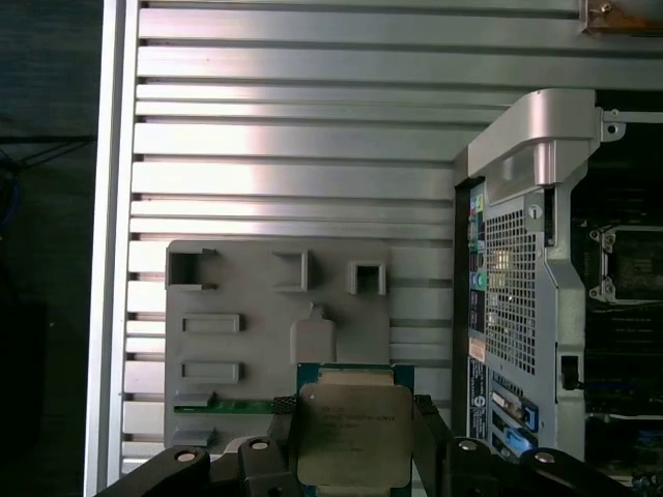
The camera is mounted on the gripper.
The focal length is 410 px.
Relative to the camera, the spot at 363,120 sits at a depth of 16.3 inches.
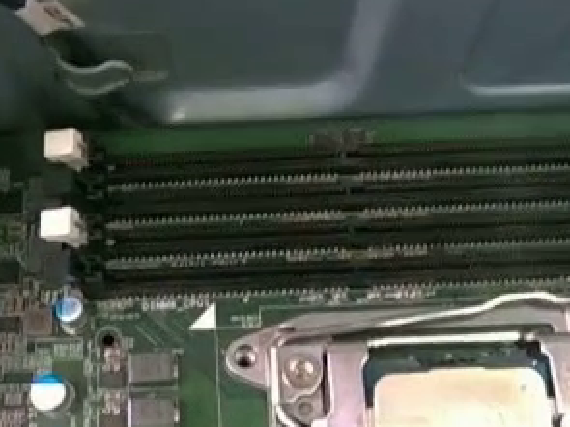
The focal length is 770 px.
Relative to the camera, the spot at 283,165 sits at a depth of 7.7 inches.
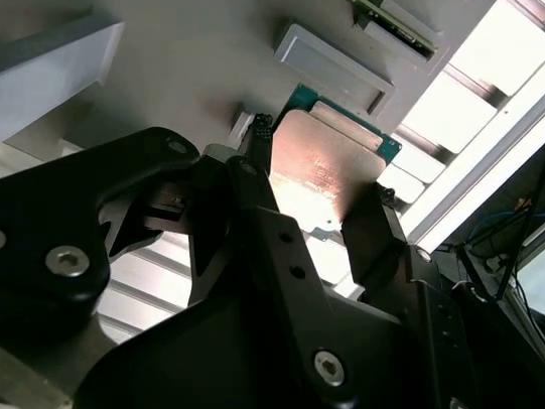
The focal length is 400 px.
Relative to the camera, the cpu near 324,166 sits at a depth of 5.6 inches.
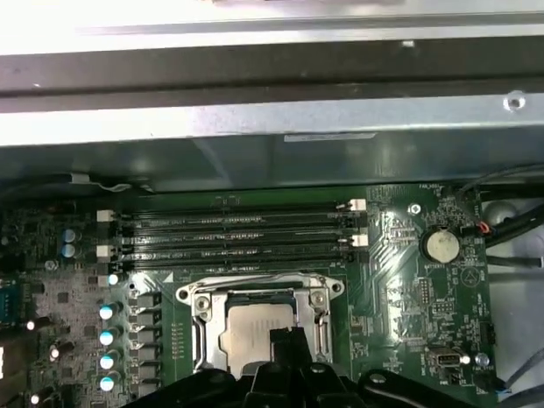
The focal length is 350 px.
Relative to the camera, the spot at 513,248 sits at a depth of 9.1 inches.
